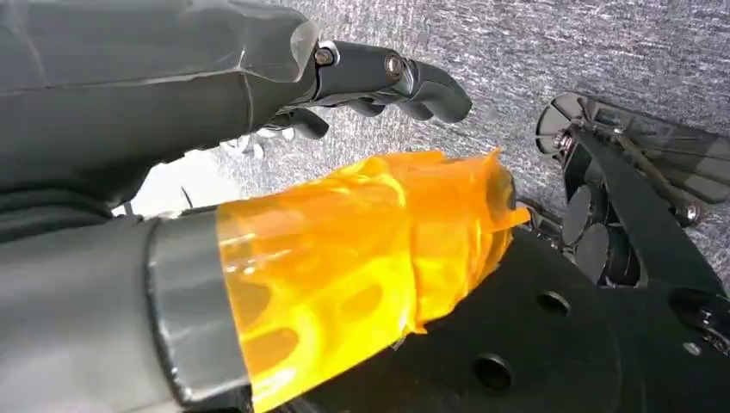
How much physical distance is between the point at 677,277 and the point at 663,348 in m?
0.066

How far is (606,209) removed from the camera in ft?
0.828

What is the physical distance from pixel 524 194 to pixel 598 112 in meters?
0.137

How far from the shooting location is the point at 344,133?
0.669 meters

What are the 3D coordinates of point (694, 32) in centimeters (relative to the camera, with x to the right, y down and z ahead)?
(30.4, -16.3, 34.2)

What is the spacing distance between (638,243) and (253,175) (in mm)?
830

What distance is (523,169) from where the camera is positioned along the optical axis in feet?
1.600

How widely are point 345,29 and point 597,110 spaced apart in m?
0.381

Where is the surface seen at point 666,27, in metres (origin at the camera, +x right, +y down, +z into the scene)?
(0.288, -0.172, 0.352)

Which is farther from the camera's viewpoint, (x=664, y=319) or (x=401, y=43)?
(x=401, y=43)

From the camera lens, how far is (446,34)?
1.611 ft

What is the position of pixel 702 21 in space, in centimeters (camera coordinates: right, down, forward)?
(30.7, -17.0, 33.6)

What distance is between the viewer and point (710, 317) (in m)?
0.165

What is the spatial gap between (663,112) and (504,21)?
19.6cm

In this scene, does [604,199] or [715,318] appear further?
[604,199]

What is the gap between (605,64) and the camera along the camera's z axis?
0.392 m

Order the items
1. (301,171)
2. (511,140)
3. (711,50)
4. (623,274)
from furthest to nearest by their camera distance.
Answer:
(301,171) → (511,140) → (711,50) → (623,274)

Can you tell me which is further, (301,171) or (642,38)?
(301,171)

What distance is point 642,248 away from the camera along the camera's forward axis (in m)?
0.201

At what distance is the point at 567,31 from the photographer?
1.324 feet

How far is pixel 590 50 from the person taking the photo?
1.299 ft

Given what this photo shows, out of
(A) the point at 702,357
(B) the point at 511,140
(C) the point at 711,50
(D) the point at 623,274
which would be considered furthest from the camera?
(B) the point at 511,140

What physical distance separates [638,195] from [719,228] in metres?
0.220
